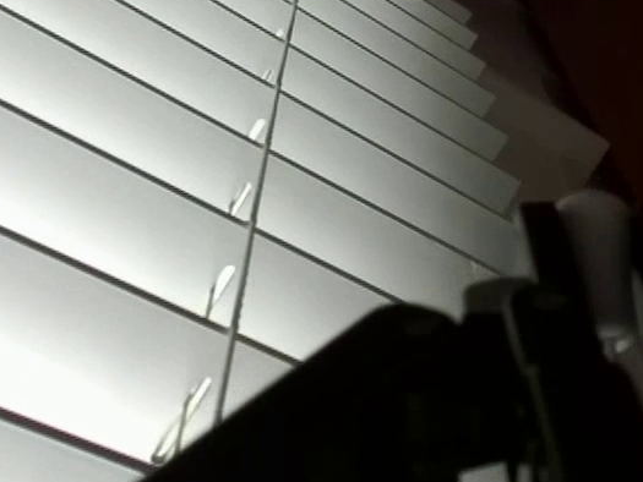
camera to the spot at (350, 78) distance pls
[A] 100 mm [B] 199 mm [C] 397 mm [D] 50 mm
[C] 397 mm
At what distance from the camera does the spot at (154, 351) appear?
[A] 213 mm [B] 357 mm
[A] 213 mm
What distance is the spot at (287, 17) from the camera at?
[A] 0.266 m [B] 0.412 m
[B] 0.412 m
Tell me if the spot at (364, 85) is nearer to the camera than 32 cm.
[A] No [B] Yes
[A] No
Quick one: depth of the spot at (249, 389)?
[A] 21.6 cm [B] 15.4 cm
[A] 21.6 cm
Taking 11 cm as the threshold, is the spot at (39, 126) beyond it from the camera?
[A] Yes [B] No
[A] Yes
